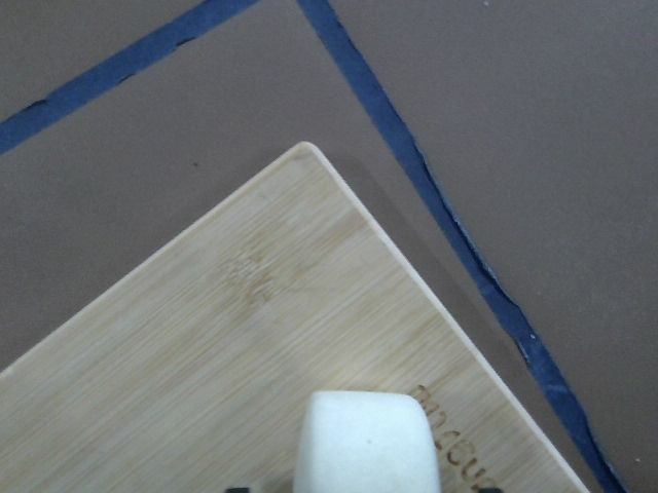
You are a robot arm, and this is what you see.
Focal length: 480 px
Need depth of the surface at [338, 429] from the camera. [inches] 4.7
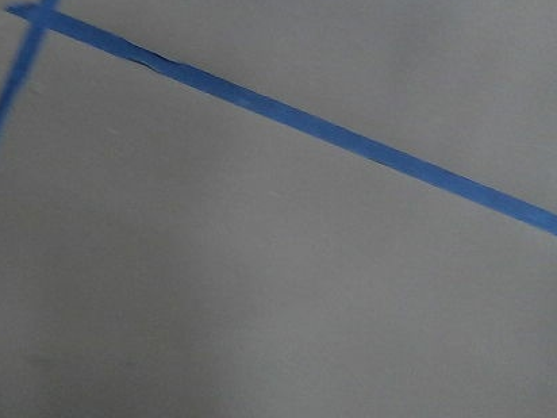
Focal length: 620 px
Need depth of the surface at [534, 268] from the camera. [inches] 13.7
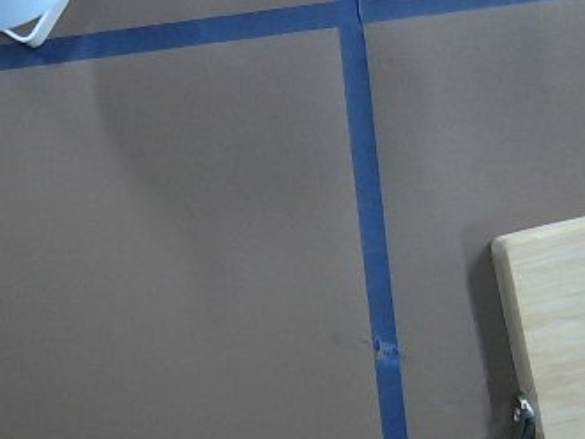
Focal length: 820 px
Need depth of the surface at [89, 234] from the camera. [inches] 12.5
